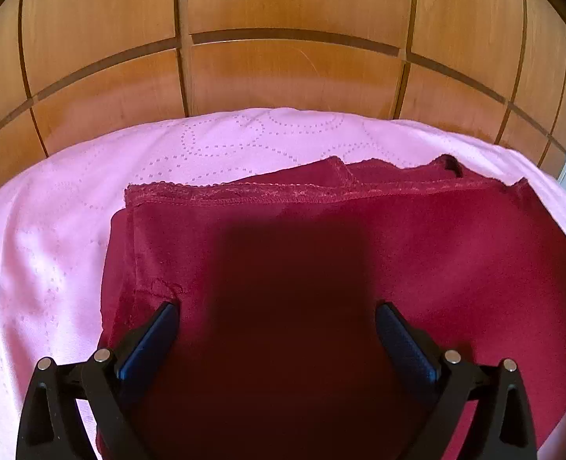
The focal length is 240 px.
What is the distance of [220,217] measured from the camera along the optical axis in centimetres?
12.1

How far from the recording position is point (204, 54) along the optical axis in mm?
294

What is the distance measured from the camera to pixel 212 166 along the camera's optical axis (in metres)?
0.220

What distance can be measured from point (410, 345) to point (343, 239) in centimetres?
6.7

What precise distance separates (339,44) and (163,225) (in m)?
0.391

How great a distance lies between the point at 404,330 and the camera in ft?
0.253

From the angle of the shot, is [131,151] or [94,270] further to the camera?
[131,151]

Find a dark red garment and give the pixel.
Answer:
(315, 251)

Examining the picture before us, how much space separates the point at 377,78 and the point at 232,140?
300mm

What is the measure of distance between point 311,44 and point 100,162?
35.8cm

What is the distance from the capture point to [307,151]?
240mm

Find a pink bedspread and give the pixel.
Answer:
(60,220)

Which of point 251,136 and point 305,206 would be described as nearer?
point 305,206

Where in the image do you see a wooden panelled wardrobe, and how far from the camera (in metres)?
(276,55), 0.313 metres

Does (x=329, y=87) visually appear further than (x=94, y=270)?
Yes

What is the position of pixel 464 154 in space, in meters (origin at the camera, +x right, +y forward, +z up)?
(0.278, 0.276, 0.117)

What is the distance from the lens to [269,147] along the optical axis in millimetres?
243

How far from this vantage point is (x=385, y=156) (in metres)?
0.237

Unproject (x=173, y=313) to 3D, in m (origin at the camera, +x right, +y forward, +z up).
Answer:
(-0.047, 0.091, -0.036)

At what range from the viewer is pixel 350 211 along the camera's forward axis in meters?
0.132
